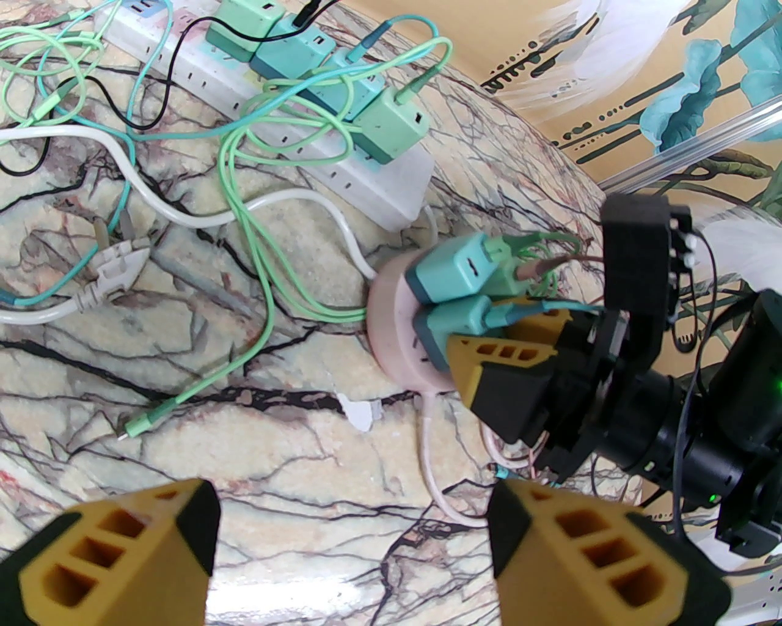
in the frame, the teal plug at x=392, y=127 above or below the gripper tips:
Above
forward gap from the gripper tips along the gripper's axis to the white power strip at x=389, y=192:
22 cm
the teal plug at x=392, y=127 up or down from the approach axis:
Up
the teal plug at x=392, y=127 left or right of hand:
Right
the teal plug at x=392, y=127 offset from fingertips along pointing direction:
21 cm
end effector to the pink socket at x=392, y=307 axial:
16 cm
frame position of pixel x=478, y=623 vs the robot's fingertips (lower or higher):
Lower
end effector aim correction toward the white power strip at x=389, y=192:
4 cm right; 2 cm up
